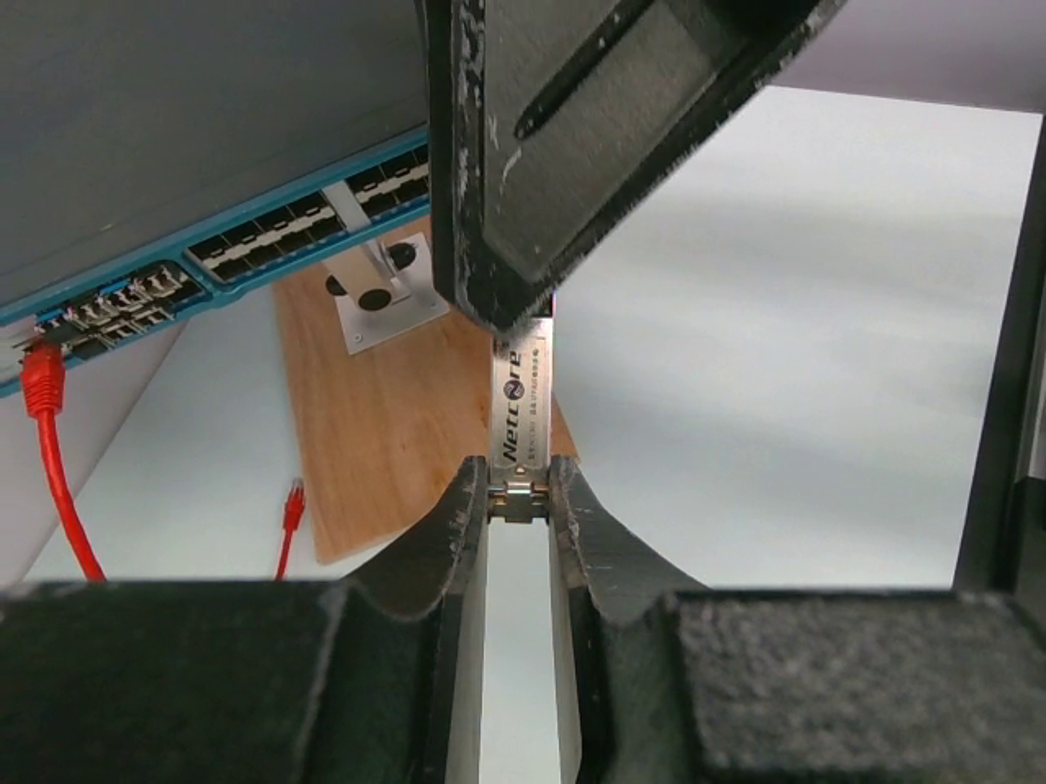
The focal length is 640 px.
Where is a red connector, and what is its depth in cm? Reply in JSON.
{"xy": [41, 371], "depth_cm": 25.7}
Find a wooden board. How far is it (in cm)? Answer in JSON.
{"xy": [389, 417], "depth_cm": 53.4}
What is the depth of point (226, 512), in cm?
54.6
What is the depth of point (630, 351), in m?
0.523
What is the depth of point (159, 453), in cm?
58.6
